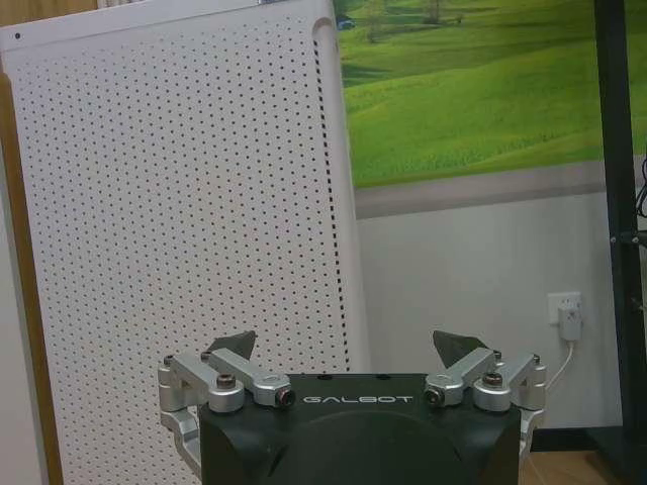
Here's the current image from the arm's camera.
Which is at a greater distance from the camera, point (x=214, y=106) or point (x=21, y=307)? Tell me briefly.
Point (x=21, y=307) is further.
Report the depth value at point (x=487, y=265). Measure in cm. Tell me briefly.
It's roughly 108.4 cm from the lens.
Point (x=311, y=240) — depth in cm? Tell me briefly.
About 61.0 cm from the camera.
